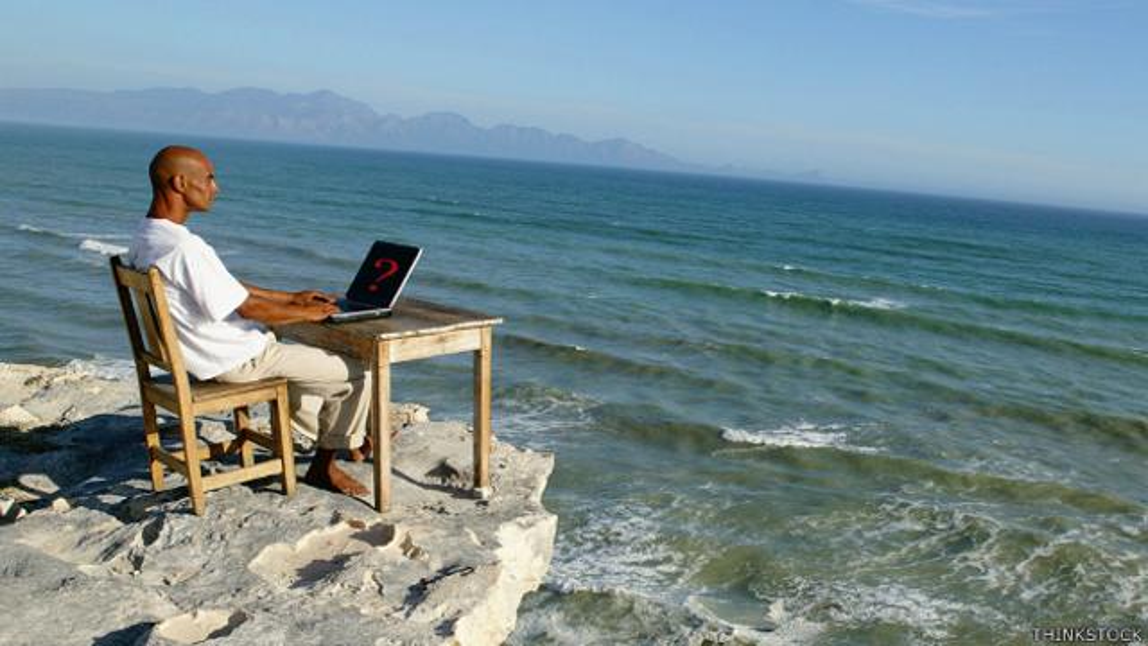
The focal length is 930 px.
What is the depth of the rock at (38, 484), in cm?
616.8
